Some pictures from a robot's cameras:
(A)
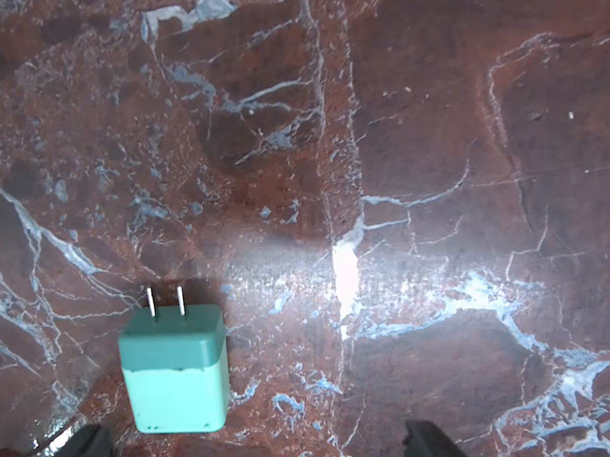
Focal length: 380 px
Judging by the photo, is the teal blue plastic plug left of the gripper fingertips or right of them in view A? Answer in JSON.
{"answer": "left"}
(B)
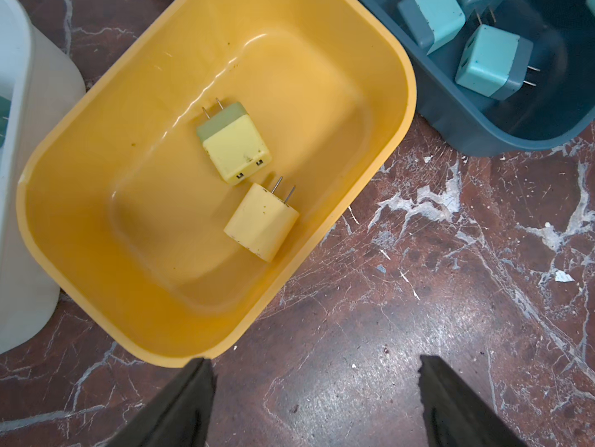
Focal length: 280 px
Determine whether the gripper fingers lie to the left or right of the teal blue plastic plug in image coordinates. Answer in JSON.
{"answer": "left"}
